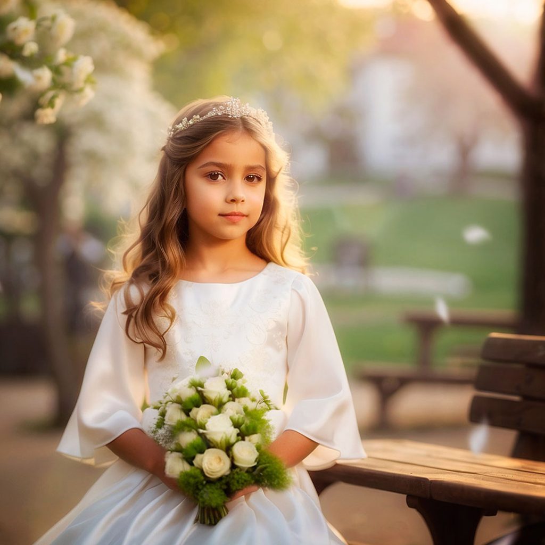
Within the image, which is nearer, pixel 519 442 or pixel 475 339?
pixel 519 442

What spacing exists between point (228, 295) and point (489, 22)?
22.6m

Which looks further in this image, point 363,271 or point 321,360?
point 363,271

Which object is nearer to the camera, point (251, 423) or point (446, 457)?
point (251, 423)

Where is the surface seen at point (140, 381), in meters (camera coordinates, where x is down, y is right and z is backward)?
(0.37, -0.45, -2.77)

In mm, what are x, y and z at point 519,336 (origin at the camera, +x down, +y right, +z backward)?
(280, 1087, -3600)

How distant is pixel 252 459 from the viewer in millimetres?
2127

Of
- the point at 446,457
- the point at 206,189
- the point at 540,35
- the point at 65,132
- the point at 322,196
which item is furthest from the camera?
the point at 322,196

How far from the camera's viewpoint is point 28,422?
8.15 m

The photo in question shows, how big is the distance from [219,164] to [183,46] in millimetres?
7251

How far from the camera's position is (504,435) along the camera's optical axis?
23.6 ft

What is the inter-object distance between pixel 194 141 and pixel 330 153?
35380 millimetres

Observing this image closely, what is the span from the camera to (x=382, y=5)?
797 cm

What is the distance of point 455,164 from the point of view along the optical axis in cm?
3422

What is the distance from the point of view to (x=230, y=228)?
2.68 meters

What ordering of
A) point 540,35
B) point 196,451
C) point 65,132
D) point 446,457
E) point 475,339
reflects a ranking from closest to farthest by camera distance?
point 196,451 → point 446,457 → point 540,35 → point 65,132 → point 475,339

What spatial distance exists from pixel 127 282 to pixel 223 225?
392mm

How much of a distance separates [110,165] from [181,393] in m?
5.27

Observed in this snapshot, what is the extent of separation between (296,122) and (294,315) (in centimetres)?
3125

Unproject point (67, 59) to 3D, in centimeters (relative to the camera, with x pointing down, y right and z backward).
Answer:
(-89, -86, -343)

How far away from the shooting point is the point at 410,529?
4766 millimetres

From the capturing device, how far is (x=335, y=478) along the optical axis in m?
2.85

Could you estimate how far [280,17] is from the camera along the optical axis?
9.82 metres
